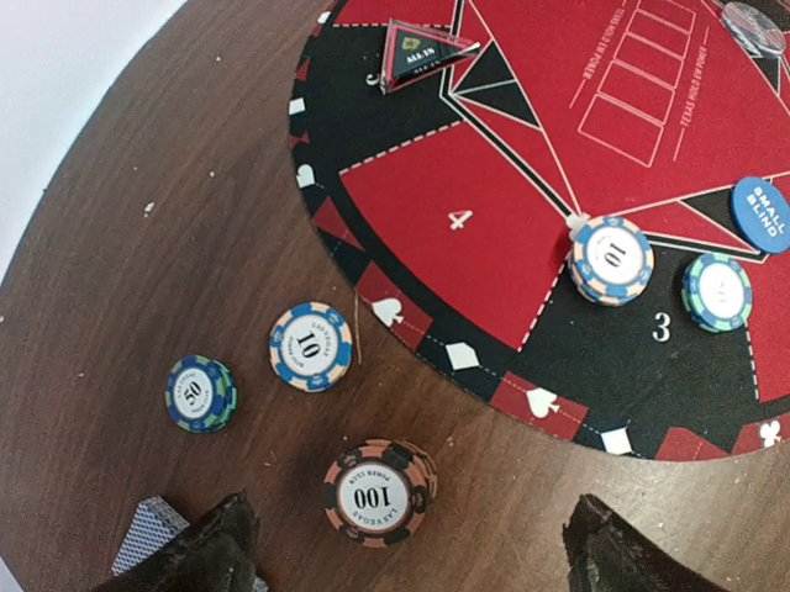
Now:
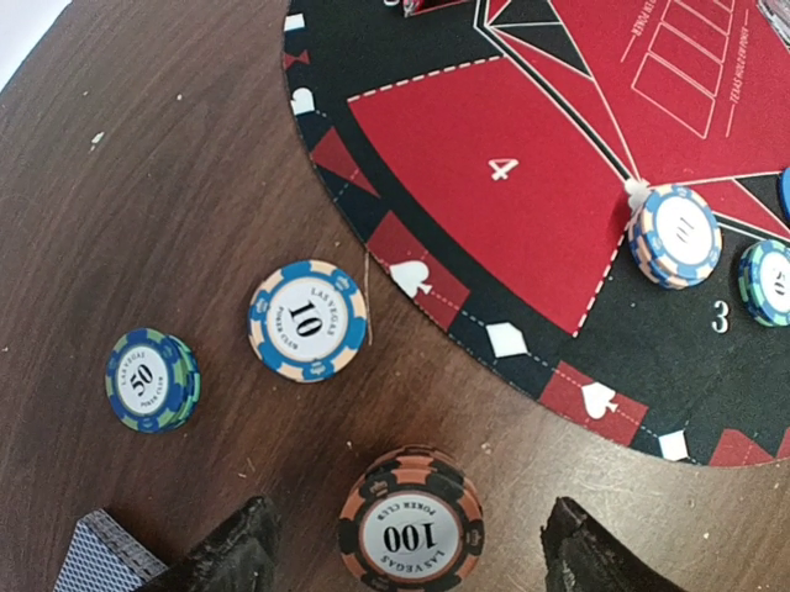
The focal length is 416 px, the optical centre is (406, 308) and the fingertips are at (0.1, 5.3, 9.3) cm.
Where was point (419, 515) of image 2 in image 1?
[378, 480]
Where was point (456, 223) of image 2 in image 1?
[421, 267]
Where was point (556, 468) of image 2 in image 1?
[507, 458]
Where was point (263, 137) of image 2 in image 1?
[277, 206]
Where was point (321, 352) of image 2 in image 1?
[320, 368]
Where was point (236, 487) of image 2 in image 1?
[262, 473]
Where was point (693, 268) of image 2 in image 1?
[623, 287]
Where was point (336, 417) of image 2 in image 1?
[335, 418]
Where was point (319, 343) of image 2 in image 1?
[318, 362]
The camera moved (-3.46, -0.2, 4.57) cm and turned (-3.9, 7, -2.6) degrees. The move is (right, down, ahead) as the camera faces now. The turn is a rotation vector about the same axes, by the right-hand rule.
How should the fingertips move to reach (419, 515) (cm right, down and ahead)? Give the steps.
Match in image 1: (378, 480)
Lens distortion: noticeable, but triangulation still works here
With the camera's turn undone = (378, 480) rotated by (3.9, -7, 2.6) degrees = (321, 448)
Shift in x = 321 - 419 = -98 px
Pixels from centre = 321 - 406 = -85 px
Depth = (focal length * move right - pixels from centre * move ahead) / shift = (416 * (-3.46) - (-85) * 4.57) / (-98) = (-1439.36 - (-388.45)) / (-98) = -1050.91 / (-98) = 10.7 cm
Right of the camera ~ 0.4 cm
Down from the camera ~ 5.8 cm
Offset = (right, down, depth) - fingertips = (0.4, 5.8, 10.7) - (0.1, 5.3, 9.3) = (0.3, 0.5, 1.4) cm
Is that point where the fingertips would close? maybe
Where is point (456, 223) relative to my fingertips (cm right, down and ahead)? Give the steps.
Match in image 1: (421, 267)
Lens distortion: small
With the camera's turn undone = (421, 267) rotated by (3.9, -7, 2.6) degrees = (373, 238)
Shift in x = 373 - 456 = -83 px
Pixels from centre = 373 - 406 = -33 px
Depth = (focal length * move right - pixels from centre * move ahead) / shift = (416 * (-3.46) - (-33) * 4.57) / (-83) = (-1439.36 - (-150.81)) / (-83) = -1288.55 / (-83) = 15.5 cm
Right of the camera = (x - centre x) * depth / focal length = (456 - 406) * 15.5 / 416 = 1.9 cm
Down from the camera = (y - centre y) * depth / focal length = (223 - 308) * 15.5 / 416 = -3.2 cm
Offset = (right, down, depth) - fingertips = (1.9, -3.2, 15.5) - (0.1, 5.3, 9.3) = (1.8, -8.5, 6.2) cm
Is that point where the fingertips would close? no
